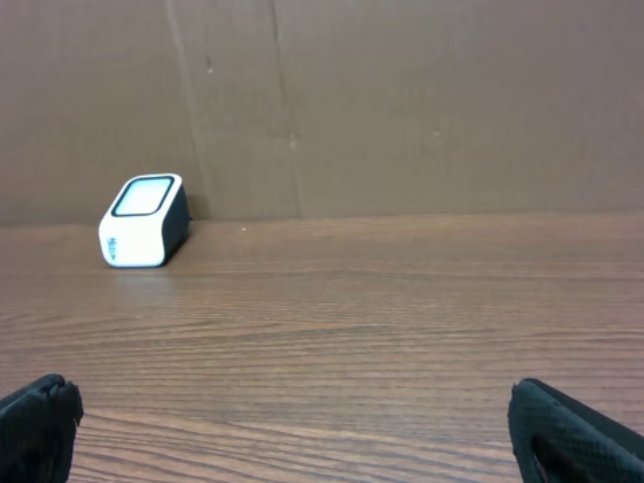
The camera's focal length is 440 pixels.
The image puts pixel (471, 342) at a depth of 38 centimetres.
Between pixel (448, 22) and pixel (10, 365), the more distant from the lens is pixel (448, 22).
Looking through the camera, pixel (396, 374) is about 35 centimetres away.
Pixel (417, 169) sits 60 centimetres from the camera.
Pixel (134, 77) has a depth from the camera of 61 centimetres.
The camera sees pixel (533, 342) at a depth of 37 centimetres.
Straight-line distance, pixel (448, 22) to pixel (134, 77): 43 centimetres.
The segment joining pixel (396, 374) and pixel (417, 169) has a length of 33 centimetres.
